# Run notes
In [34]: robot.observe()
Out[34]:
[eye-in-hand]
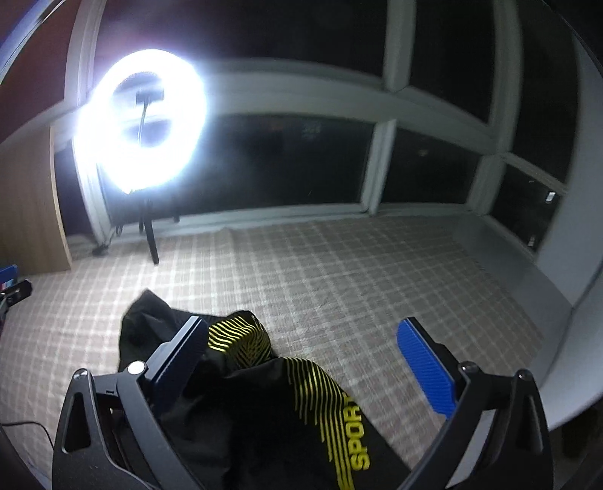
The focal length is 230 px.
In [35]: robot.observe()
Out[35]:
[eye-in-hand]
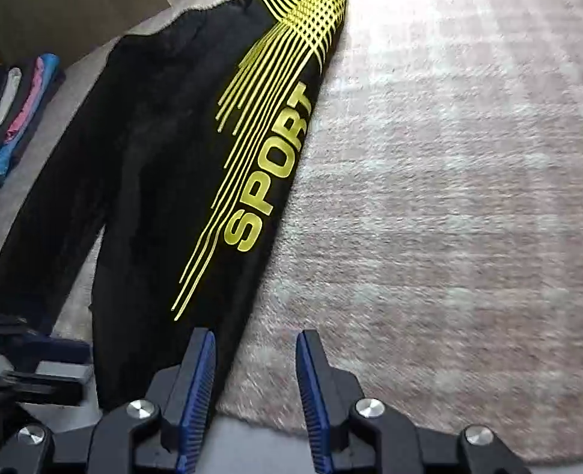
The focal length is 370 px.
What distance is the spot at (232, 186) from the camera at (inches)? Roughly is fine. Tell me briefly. That's 9 inches.
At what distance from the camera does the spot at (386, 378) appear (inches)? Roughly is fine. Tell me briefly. I'd say 6 inches.
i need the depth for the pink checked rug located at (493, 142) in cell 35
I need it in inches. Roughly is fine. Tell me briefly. Estimated at 7 inches.
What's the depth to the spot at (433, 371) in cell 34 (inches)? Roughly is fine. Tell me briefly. It's roughly 3 inches from the lens.
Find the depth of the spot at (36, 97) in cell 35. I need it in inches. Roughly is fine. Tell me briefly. 22 inches from the camera.
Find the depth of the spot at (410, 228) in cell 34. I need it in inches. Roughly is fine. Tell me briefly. Roughly 30 inches.
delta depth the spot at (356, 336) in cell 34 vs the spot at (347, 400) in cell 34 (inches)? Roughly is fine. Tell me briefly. 4 inches, approximately.
